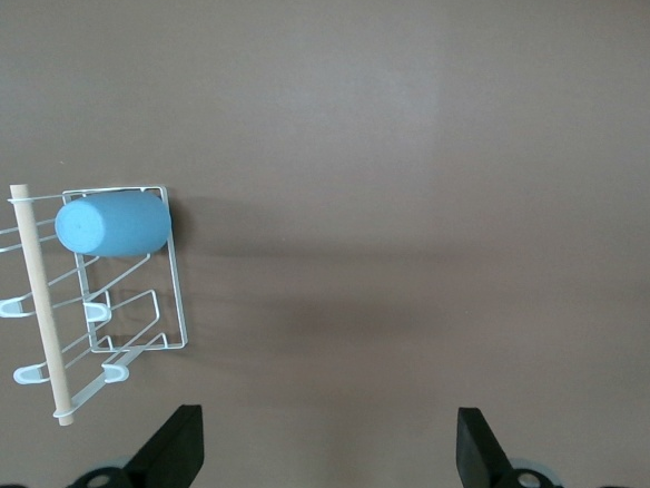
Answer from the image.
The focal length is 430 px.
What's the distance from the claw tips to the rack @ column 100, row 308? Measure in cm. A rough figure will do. 38
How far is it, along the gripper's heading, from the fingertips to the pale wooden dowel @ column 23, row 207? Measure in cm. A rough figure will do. 24
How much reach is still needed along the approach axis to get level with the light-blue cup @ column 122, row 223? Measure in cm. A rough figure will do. 29
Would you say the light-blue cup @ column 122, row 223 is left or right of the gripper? left
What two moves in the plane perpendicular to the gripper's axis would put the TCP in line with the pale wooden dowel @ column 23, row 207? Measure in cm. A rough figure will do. 30 left and 8 up
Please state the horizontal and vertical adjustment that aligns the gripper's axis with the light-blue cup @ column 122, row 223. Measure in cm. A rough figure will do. 24 left and 7 up
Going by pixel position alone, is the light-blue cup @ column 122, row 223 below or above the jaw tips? above
